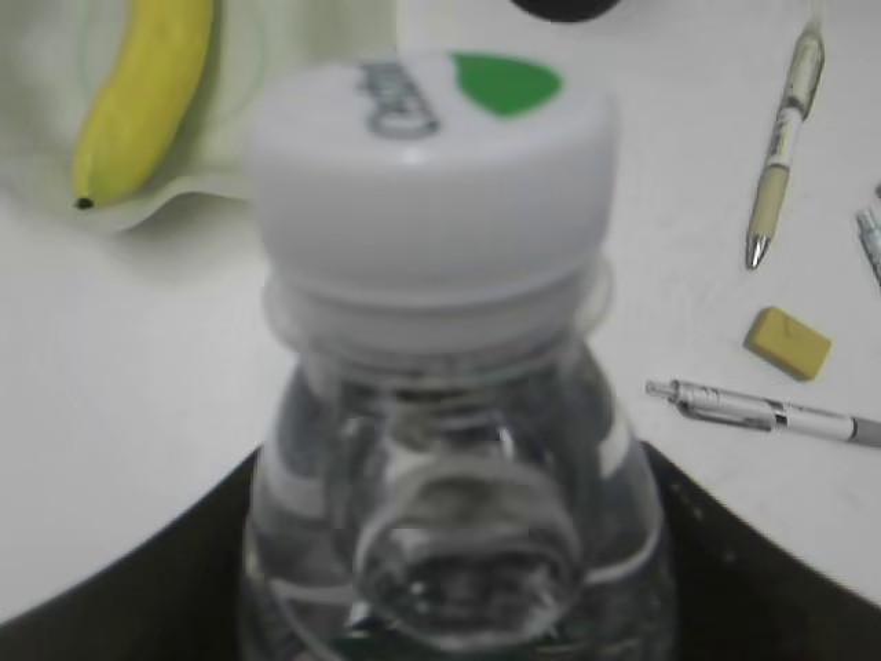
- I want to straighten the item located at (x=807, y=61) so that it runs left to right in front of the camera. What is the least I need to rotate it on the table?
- 70 degrees
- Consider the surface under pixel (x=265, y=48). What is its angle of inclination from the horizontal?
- 2 degrees
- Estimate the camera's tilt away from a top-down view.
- 12 degrees
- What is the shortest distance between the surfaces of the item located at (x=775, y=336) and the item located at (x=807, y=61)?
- 2.3 centimeters
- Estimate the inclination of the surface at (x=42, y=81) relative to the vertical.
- 63 degrees
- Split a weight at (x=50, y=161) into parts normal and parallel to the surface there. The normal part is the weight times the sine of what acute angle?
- 39 degrees
